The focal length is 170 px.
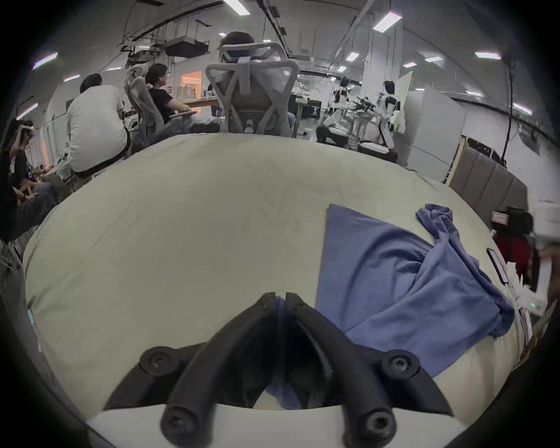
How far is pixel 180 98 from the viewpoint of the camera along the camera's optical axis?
4.260 feet

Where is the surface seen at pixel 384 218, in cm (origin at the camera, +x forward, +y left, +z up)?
(32.5, -23.3, 1.3)

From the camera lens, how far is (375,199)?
15.39 inches

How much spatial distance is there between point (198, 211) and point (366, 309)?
30.7cm

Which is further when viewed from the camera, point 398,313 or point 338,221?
point 338,221

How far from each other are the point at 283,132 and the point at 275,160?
0.630 m

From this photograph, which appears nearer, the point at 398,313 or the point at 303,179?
the point at 398,313

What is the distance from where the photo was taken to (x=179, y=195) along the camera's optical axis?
31.7cm

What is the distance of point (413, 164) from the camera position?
88.47 inches

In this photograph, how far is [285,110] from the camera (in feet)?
2.843

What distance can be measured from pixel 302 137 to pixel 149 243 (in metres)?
3.808

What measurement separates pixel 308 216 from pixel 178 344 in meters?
0.273

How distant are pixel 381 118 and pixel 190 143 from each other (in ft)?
9.058

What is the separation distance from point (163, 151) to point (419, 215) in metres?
0.986

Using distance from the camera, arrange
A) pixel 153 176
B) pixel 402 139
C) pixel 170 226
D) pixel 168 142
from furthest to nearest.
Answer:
pixel 402 139 → pixel 168 142 → pixel 153 176 → pixel 170 226

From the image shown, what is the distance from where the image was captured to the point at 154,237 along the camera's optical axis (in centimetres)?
22.3

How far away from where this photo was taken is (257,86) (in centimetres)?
67.2

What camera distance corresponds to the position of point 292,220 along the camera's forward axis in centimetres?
28.5

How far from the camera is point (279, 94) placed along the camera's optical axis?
74.2 centimetres

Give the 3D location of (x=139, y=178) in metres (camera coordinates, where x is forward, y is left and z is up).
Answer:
(0.379, 0.435, 0.141)

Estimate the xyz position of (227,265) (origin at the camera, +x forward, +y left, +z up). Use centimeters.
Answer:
(20.4, 6.8, -5.3)

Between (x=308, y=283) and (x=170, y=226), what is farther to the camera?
(x=170, y=226)

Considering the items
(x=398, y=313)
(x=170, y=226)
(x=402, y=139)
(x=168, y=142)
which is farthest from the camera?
(x=402, y=139)
